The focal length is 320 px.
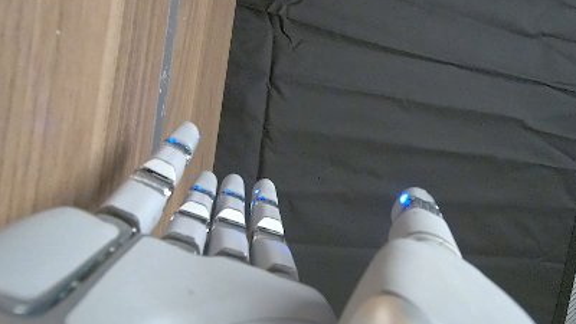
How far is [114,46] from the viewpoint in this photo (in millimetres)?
170

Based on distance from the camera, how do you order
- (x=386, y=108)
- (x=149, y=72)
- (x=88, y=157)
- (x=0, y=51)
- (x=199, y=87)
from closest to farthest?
(x=0, y=51) → (x=88, y=157) → (x=149, y=72) → (x=199, y=87) → (x=386, y=108)

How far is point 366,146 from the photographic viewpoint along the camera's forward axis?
25.74 inches

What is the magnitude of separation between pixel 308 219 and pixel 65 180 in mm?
521

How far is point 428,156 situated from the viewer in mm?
677

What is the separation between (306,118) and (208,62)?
28.1 centimetres

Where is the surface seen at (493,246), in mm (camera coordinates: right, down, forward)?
(465, 179, 708)

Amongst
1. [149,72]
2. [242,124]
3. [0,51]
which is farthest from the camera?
[242,124]

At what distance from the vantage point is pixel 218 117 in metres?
0.483

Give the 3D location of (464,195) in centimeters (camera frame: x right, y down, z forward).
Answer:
(38.8, 6.8, 69.3)

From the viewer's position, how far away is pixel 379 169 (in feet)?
2.164

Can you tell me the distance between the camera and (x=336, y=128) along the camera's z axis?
64.1 cm

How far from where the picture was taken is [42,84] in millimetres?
122

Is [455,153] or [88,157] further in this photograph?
[455,153]

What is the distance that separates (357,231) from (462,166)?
268mm

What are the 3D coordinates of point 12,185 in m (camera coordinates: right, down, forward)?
(-0.097, 0.008, 0.113)

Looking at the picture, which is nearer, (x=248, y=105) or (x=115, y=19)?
(x=115, y=19)

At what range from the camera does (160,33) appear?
0.229 m

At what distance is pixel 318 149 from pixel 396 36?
26.8 centimetres

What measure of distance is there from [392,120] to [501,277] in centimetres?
42.9

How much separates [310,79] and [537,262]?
0.657m

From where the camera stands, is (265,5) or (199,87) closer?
(199,87)

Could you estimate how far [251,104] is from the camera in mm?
603
